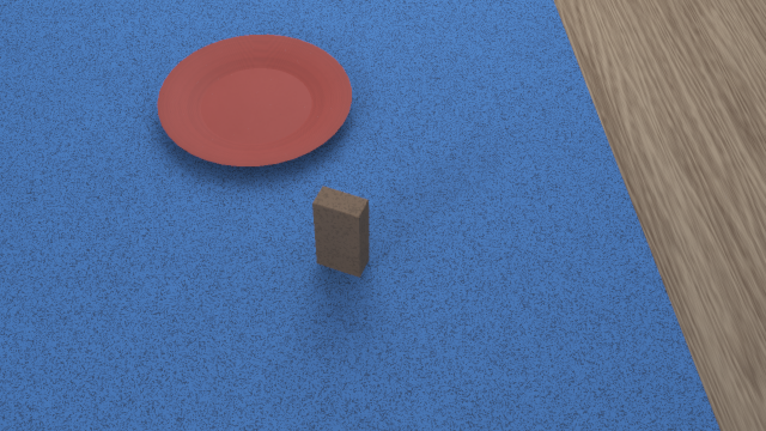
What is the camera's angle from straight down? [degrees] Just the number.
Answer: 40
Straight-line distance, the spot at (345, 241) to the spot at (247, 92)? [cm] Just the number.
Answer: 33.1
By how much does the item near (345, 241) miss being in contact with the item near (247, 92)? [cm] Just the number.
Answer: 12.8
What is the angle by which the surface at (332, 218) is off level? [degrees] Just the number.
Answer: 90
